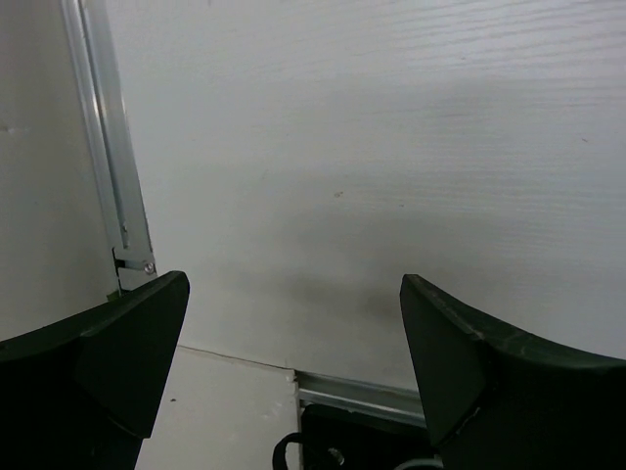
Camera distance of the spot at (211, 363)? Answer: 31.1 cm.
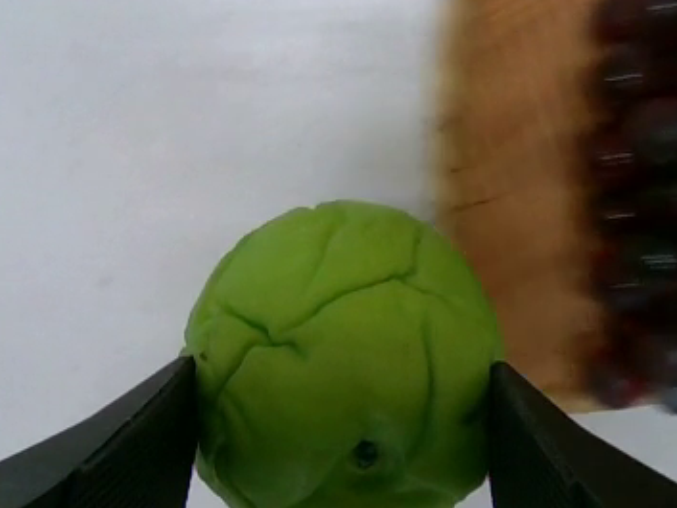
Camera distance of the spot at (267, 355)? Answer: 13.1 cm.
